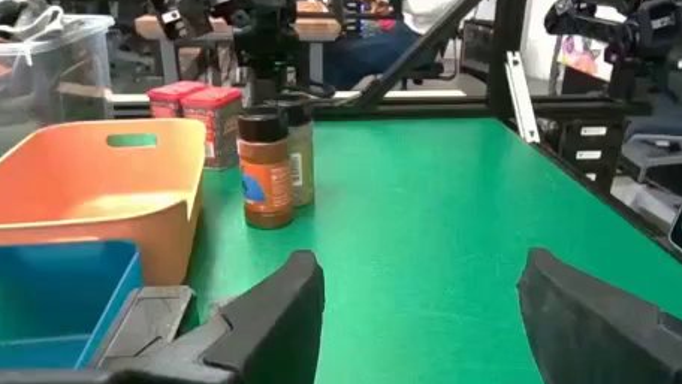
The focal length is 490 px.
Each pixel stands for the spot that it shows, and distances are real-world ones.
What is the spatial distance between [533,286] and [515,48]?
0.82m

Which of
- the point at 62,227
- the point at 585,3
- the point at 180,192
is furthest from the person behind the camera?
the point at 585,3

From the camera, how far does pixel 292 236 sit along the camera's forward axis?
43.5cm

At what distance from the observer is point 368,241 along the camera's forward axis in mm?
413

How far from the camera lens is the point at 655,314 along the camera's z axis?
0.227 feet

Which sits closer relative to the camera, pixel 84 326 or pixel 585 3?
pixel 84 326

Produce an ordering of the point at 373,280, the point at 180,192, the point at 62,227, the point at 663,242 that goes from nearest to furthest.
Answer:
the point at 62,227
the point at 373,280
the point at 663,242
the point at 180,192

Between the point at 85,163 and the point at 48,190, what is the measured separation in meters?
0.07

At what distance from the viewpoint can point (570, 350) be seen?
0.263 ft

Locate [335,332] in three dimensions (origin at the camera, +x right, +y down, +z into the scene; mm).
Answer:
(-3, 91, 316)

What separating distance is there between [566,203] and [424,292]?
0.751 ft

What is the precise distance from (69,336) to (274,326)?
0.32 metres

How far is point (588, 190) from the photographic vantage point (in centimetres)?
52.4

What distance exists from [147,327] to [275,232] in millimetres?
237

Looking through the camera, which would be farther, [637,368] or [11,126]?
[11,126]

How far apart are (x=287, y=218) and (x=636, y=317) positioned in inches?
15.67

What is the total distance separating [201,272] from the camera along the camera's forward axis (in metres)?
0.39

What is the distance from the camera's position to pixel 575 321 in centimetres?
7.8

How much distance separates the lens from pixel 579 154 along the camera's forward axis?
0.92 m

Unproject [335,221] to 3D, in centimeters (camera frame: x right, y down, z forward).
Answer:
(-0.4, 2.8, 44.8)

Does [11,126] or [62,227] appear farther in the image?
[11,126]

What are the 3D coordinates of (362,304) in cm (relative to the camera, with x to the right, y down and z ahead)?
(1.6, 7.9, 33.9)

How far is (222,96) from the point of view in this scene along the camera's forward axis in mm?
566
